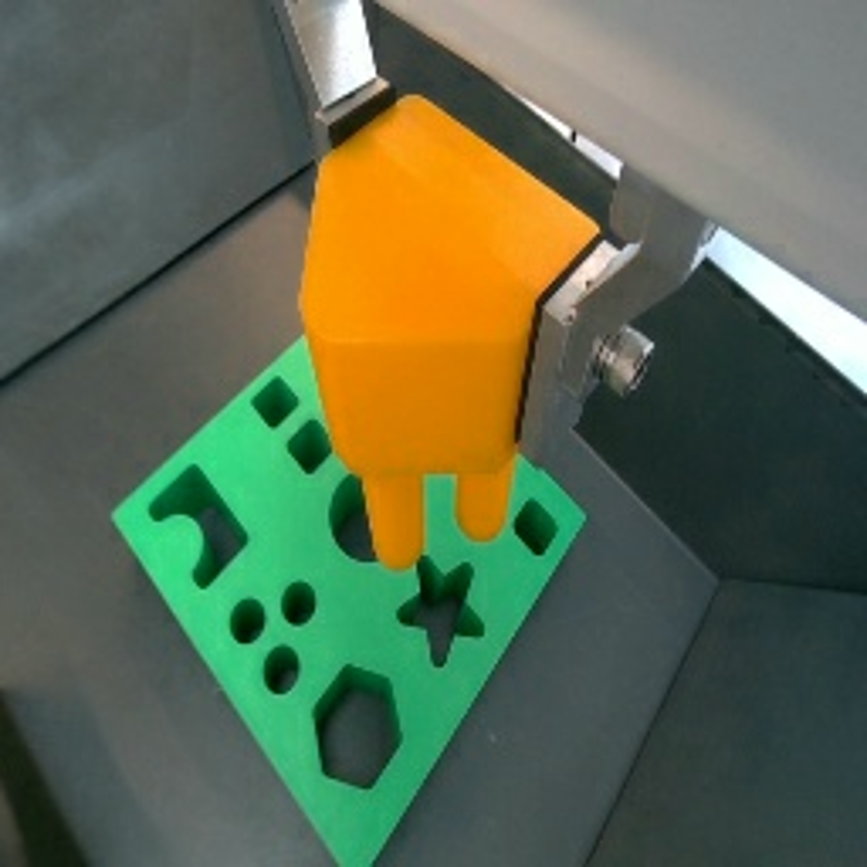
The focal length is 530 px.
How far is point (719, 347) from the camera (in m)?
0.365
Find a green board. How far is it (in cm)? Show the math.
Location: (252, 533)
Opposite edges: (148, 484), (475, 689)
Span in pixels = √((475 - 148)² + (689 - 484)²) = 386 px
Real span ≈ 23.7 cm
Depth = focal length × real span / span in pixels = 530 × 23.7 / 386 = 32.5 cm
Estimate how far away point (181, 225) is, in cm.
49.1
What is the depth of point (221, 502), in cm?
36.6
